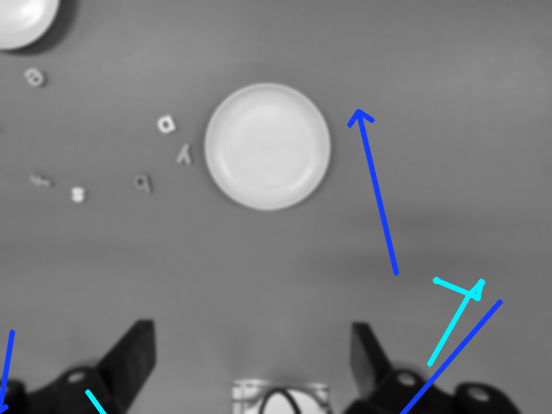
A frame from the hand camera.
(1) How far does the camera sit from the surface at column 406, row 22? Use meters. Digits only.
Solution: 0.505
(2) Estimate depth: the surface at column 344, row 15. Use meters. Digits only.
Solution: 0.503
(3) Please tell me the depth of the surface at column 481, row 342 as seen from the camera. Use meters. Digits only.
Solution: 0.641
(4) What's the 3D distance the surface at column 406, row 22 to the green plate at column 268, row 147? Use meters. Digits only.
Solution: 0.283
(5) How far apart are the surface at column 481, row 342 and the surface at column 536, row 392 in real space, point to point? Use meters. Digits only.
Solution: 0.166
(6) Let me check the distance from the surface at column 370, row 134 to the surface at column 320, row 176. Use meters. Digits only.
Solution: 0.107
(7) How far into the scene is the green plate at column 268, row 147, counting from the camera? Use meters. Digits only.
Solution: 0.552
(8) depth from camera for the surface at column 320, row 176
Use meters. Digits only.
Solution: 0.546
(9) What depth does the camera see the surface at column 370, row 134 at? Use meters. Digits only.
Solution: 0.548
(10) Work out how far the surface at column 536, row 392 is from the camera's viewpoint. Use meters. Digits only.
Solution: 0.665
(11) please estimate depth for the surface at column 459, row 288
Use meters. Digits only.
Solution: 0.614
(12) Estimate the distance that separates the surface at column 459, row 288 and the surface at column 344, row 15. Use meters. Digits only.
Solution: 0.513
